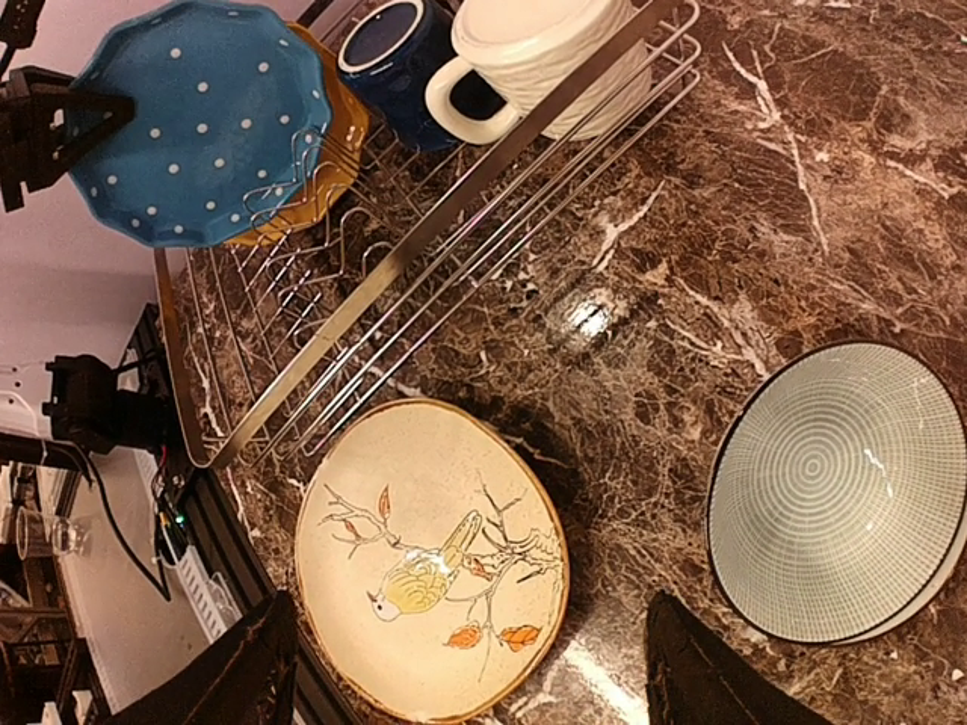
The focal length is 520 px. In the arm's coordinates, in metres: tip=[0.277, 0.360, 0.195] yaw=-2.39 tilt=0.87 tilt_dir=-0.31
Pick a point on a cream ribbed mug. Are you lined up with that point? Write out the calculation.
Cream ribbed mug: at (525, 46)
Spot straight below the gripper: (651, 547)
Error right in the picture ≈ -0.008 m
Error up in the picture ≈ 0.232 m
Picture right, in the arm's axes = (cos(yaw), sin(yaw)) = (cos(-2.39), sin(-2.39)) = (-0.731, -0.683)
Picture up, in the arm's axes = (-sin(yaw), cos(yaw)) = (0.683, -0.731)
Move = error right × picture right + error up × picture up = -0.008 × (-0.731, -0.683) + 0.232 × (0.683, -0.731) = (0.164, -0.164) m
Target = tip + move = (0.277, 0.360) + (0.164, -0.164) = (0.441, 0.196) m
Length of the move = √(0.164² + (-0.164)²) = 0.232 m
Lined up (within 0.02 m)? 0.232 ≥ 0.02, so no
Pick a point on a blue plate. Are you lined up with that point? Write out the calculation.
Blue plate: at (222, 82)
Spot straight below the gripper: (651, 547)
Error right in the picture ≈ -0.207 m
Error up in the picture ≈ 0.290 m
Picture right, in the arm's axes = (cos(yaw), sin(yaw)) = (cos(-2.39), sin(-2.39)) = (-0.731, -0.683)
Picture up, in the arm's axes = (-sin(yaw), cos(yaw)) = (0.683, -0.731)
Move = error right × picture right + error up × picture up = -0.207 × (-0.731, -0.683) + 0.290 × (0.683, -0.731) = (0.349, -0.071) m
Target = tip + move = (0.277, 0.360) + (0.349, -0.071) = (0.626, 0.289) m
Length of the move = √(0.349² + (-0.071)²) = 0.356 m
Lined up (within 0.02 m)? 0.356 ≥ 0.02, so no
